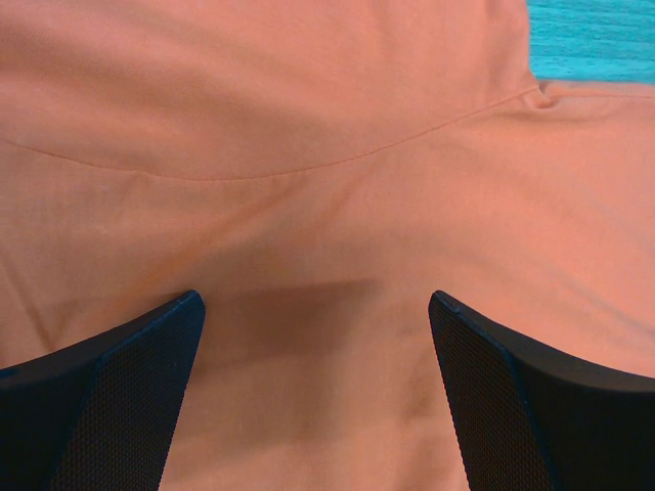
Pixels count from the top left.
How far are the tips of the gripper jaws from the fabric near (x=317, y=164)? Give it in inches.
It's 2.2 in.
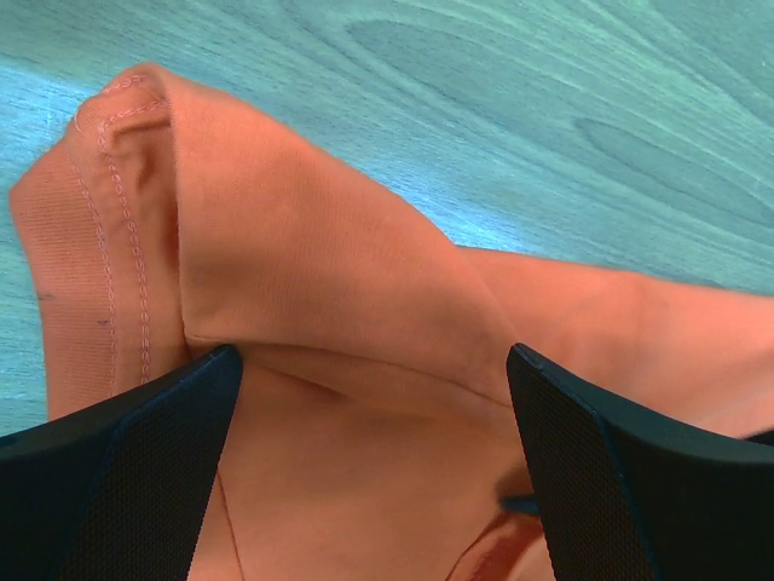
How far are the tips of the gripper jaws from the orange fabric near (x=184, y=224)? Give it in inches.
It's 2.6 in.
